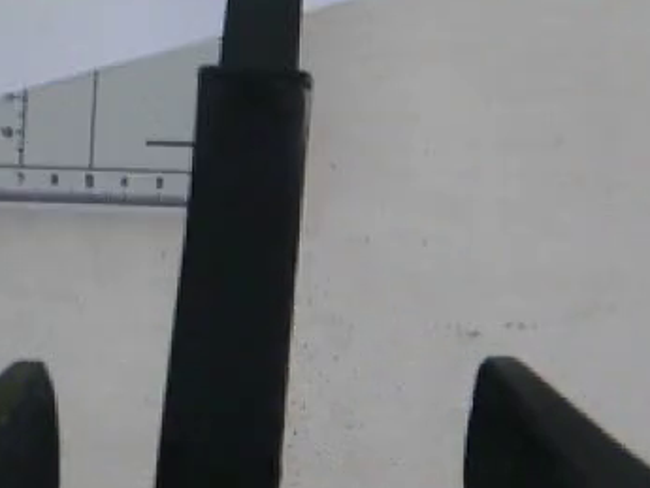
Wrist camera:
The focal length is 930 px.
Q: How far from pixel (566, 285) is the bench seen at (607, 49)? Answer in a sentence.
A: I get 0.075m.
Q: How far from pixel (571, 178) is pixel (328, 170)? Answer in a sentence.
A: I get 0.076m.
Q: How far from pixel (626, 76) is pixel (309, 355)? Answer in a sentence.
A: I get 0.133m.
